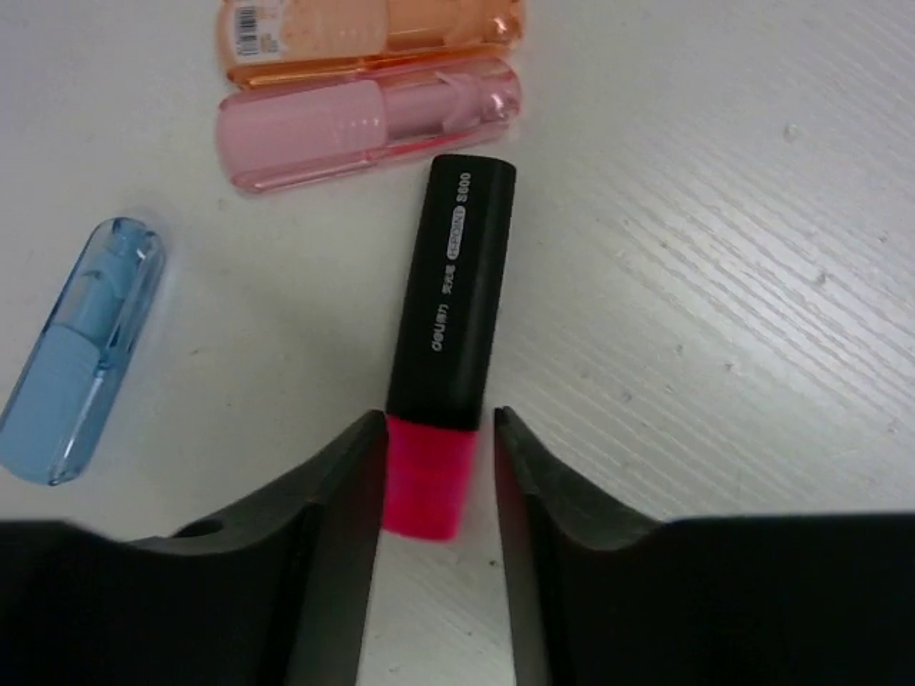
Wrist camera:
Left or right of the gripper: the pink highlighter at pixel <283, 136>? Answer in a sentence. In this image, the pink highlighter at pixel <283, 136> sits on the gripper's left.
What's the distance between the gripper's fingertips and the pink cap at pixel <431, 460>? Answer in a sentence. The separation between the fingertips and the pink cap at pixel <431, 460> measures 11 millimeters.
How much left-right adjustment before the fingers are lined up with the blue translucent marker at pixel <52, 420>? Answer in a sentence. Measured left/right from the fingertips, the blue translucent marker at pixel <52, 420> sits 117 millimeters to the left.
Estimate the camera's range to the pink highlighter at pixel <283, 136>. Answer in a sentence. The pink highlighter at pixel <283, 136> has a depth from the camera of 154 millimeters.
